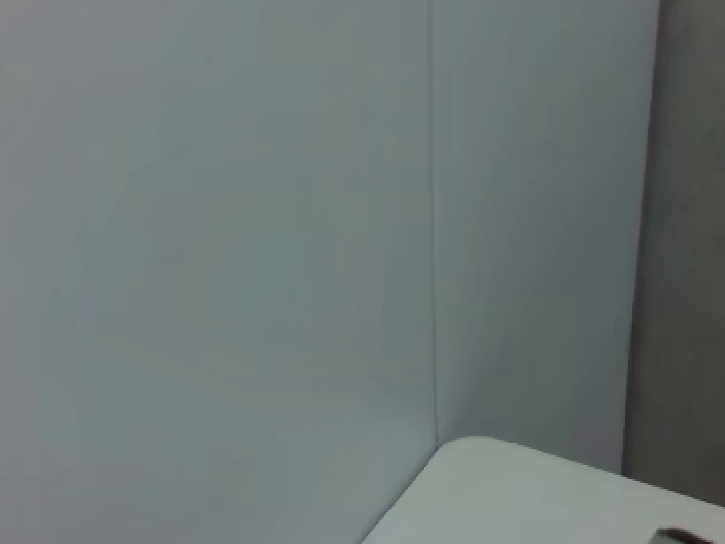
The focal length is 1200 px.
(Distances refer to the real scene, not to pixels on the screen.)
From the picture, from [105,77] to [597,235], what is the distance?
594 mm

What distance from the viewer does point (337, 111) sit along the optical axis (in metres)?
0.572

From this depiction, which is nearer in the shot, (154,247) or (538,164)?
(154,247)

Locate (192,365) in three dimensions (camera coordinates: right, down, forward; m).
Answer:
(-0.073, 0.040, 0.510)

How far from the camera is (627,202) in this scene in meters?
1.000

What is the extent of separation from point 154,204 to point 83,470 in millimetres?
108

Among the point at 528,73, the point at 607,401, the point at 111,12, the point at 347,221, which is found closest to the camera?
the point at 111,12

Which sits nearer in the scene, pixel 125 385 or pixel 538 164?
pixel 125 385

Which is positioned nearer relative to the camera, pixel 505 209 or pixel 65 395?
pixel 65 395

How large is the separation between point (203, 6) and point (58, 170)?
0.317 feet

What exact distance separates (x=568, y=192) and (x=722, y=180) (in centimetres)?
18.0

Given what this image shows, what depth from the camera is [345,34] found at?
1.852 ft

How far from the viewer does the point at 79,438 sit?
454mm

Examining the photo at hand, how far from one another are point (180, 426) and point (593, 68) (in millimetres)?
476

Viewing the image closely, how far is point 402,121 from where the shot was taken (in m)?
0.633

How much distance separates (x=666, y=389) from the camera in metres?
1.113

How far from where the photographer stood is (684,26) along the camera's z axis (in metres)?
0.943

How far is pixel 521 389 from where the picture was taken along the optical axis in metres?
0.879

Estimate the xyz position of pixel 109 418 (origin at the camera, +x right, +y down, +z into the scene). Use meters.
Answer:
(-0.100, 0.058, 0.467)

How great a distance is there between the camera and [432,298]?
71.2 cm

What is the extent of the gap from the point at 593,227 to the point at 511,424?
0.561ft

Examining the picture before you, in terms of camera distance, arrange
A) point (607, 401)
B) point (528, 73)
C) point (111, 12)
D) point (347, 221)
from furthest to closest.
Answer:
point (607, 401), point (528, 73), point (347, 221), point (111, 12)

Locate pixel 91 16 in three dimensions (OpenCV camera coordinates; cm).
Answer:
(-9.4, -8.9, 41.2)
